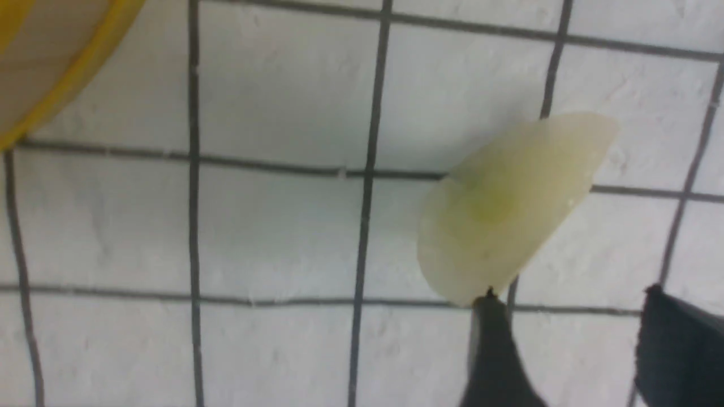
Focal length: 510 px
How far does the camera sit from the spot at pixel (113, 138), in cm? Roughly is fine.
It's 14 cm away.
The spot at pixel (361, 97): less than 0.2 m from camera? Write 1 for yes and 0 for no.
1
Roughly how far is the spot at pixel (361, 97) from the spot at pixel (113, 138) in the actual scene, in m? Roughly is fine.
I'd say 0.07 m.
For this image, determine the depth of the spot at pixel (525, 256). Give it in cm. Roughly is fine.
15 cm.
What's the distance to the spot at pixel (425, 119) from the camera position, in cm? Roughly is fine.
I'd estimate 14 cm.
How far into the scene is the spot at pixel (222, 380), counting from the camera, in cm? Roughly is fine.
It's about 16 cm away.
